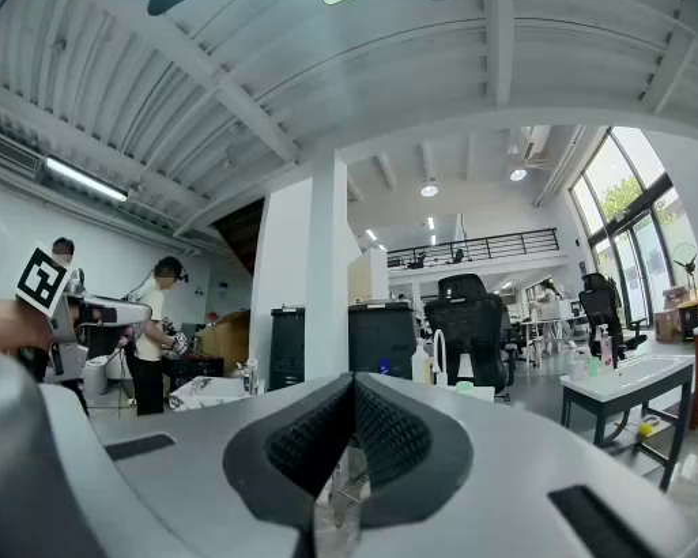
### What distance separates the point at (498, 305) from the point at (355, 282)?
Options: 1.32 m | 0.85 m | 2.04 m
2.04 m

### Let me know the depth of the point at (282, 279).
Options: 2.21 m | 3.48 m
2.21 m

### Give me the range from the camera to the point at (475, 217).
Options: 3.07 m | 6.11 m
6.11 m

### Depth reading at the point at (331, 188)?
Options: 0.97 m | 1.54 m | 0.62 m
1.54 m

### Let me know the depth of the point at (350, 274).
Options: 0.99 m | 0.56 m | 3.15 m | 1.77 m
3.15 m

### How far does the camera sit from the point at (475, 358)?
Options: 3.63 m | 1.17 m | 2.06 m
1.17 m

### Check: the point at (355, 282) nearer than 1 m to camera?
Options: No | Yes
No

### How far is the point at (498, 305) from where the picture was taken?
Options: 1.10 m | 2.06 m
1.10 m

